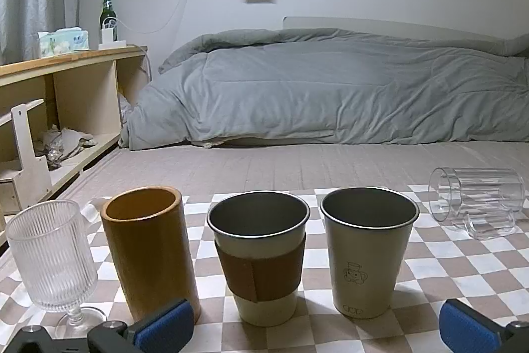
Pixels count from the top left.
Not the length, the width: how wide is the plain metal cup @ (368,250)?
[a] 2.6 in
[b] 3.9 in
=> a
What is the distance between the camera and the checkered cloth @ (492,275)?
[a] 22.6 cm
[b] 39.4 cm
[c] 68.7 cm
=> b
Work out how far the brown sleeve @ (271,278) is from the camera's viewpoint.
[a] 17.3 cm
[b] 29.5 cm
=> b
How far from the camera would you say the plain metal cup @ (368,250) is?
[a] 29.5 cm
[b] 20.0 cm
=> a
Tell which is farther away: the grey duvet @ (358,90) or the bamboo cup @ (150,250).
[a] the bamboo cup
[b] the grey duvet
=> b
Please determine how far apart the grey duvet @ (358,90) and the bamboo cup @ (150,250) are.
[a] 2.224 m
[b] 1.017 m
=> b
